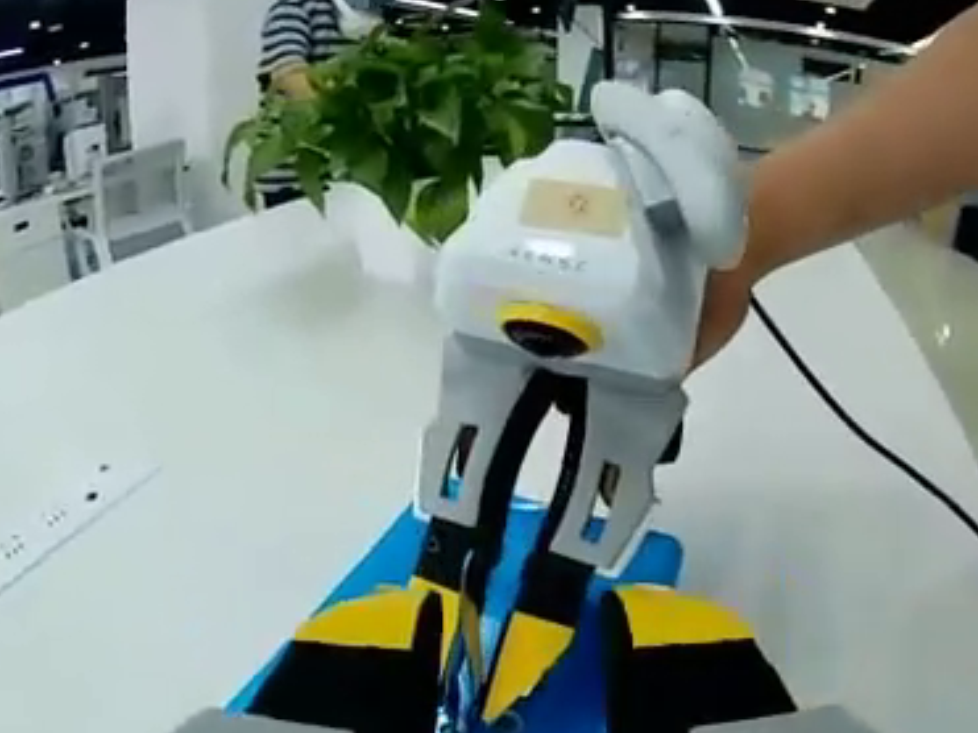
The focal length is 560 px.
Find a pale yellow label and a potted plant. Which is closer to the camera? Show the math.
Pale yellow label: pixel (554, 204), depth: about 13.1 cm
Potted plant: pixel (433, 98), depth: about 49.9 cm
Compare the depths: 13.1 < 49.9
Closer to the camera: pale yellow label
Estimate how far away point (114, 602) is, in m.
0.219
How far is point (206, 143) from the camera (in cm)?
257.5
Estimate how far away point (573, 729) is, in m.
0.186
